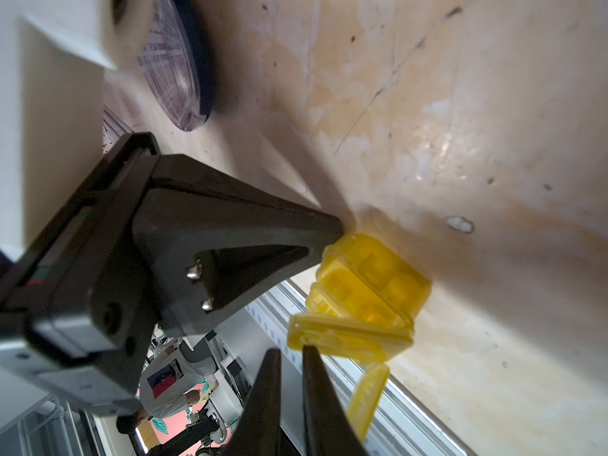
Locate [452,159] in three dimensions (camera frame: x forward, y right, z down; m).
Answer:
(0.076, 0.042, -0.018)

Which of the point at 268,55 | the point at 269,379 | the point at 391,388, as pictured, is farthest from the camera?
the point at 391,388

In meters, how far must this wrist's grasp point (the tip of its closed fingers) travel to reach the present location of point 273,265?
0.042

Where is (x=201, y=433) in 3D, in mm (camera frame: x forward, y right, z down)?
(769, -315, 584)

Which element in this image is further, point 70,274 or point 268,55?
point 268,55

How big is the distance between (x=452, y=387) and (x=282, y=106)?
5.54 inches

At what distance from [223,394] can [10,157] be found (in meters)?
0.953

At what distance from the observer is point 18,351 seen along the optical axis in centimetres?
5.7

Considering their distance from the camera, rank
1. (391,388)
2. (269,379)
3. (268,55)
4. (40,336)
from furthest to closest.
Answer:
(391,388)
(268,55)
(269,379)
(40,336)

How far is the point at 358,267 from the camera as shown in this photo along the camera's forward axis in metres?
0.102

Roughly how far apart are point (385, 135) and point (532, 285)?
0.194ft

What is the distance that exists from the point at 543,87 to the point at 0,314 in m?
0.131

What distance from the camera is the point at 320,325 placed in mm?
88

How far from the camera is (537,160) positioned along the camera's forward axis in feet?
0.209

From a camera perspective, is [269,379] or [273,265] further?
[273,265]

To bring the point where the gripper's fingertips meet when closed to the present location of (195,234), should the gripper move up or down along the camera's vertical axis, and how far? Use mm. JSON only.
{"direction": "up", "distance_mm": 47}

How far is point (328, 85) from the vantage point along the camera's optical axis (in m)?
0.092

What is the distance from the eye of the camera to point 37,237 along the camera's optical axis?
71 mm

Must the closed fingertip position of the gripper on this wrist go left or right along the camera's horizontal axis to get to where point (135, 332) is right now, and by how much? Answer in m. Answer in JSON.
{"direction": "left", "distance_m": 0.055}

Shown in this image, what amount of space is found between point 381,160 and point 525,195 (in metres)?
0.040

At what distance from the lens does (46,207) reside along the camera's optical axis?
0.236 ft

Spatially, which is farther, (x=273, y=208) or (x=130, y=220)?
(x=273, y=208)

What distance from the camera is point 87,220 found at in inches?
2.98

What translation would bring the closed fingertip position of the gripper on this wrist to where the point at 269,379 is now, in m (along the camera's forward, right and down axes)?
(-0.015, -0.005, -0.005)

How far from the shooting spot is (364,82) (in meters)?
0.083

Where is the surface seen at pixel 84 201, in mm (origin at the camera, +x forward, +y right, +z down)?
(83, -76, -9)

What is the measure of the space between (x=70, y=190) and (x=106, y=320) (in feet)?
0.160
